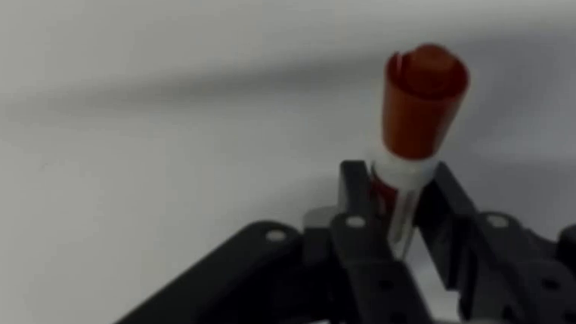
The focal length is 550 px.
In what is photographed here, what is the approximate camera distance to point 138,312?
98 millimetres

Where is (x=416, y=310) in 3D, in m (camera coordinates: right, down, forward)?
(0.021, 0.024, 0.092)

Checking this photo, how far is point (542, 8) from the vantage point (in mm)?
192

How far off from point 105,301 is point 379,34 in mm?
143

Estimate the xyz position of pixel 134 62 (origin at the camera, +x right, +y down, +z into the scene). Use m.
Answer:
(-0.051, -0.033, 0.182)

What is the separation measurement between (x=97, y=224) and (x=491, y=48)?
155 mm

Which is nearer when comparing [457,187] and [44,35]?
[457,187]

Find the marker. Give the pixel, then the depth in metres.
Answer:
[418, 124], 0.138 metres

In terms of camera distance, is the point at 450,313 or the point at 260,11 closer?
the point at 260,11

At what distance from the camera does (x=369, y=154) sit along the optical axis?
0.205 meters

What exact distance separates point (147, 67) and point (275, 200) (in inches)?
2.64

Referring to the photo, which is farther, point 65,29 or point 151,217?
point 151,217

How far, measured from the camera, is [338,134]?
20.1 centimetres

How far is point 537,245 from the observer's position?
12.5 centimetres

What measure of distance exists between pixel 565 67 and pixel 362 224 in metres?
0.124

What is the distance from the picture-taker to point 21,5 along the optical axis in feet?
0.563

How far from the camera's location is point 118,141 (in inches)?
7.57

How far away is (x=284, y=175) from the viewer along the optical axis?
20.4cm
